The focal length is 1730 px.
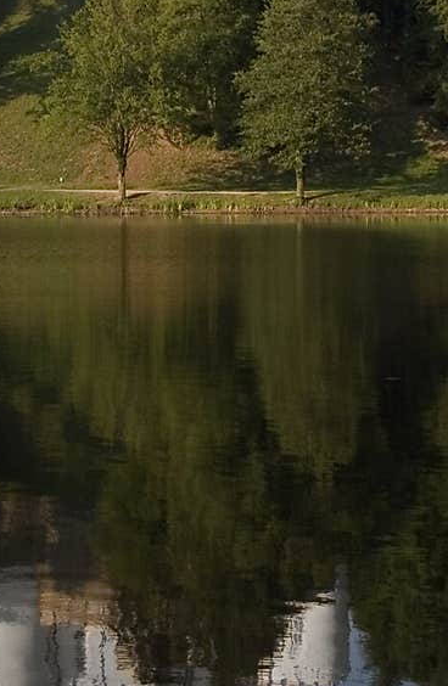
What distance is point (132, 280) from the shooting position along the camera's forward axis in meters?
33.4

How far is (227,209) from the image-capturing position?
2335 inches

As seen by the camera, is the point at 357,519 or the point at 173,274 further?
the point at 173,274

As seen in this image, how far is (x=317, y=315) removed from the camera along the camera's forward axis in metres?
27.0

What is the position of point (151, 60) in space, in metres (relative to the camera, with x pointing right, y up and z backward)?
(-2.53, 9.95, -60.53)

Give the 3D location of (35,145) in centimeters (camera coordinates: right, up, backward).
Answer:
(-755, 794, -6913)

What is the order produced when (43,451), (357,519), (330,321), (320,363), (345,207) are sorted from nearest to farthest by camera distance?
1. (357,519)
2. (43,451)
3. (320,363)
4. (330,321)
5. (345,207)

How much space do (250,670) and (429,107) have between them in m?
61.9

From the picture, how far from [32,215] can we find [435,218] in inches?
529

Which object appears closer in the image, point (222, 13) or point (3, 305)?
point (3, 305)

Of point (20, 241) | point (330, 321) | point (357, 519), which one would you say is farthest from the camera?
point (20, 241)

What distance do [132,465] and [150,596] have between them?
13.8ft

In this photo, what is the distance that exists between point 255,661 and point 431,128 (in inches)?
2364

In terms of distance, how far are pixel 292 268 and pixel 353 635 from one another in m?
25.0

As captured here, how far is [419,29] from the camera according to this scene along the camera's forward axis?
70563 mm

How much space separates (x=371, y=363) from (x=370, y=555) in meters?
9.45

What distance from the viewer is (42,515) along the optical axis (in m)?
14.0

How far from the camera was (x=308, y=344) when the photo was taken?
2368 cm

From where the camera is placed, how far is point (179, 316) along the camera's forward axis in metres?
27.1

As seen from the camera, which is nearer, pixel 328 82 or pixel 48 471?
pixel 48 471

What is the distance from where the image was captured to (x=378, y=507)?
14260mm

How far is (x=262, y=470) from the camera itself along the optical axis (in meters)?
15.6

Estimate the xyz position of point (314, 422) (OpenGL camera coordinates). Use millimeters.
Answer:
(926, -812, -17949)
